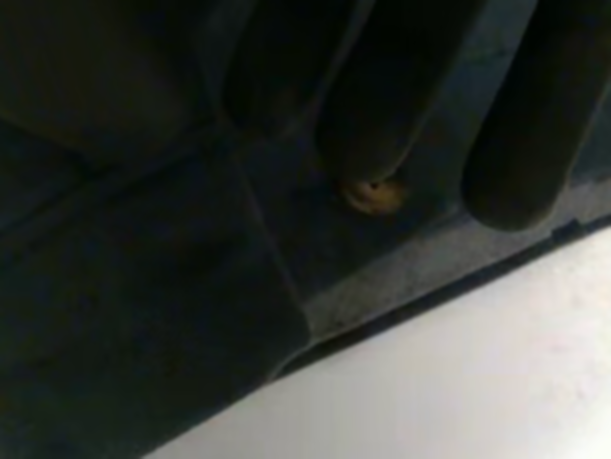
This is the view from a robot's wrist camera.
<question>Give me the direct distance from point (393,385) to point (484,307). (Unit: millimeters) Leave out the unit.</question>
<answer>32</answer>
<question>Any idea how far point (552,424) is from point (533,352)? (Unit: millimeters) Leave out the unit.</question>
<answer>18</answer>
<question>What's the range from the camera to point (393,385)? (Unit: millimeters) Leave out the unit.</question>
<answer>195</answer>
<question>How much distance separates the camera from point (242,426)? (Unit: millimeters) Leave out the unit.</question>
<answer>182</answer>
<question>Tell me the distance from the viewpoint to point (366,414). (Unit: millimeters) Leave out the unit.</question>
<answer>191</answer>
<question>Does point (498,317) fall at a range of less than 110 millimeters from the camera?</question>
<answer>no</answer>
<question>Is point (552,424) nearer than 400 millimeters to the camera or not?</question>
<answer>yes</answer>
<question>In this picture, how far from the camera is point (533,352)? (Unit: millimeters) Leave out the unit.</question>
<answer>208</answer>
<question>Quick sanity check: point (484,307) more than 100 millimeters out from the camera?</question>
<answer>yes</answer>
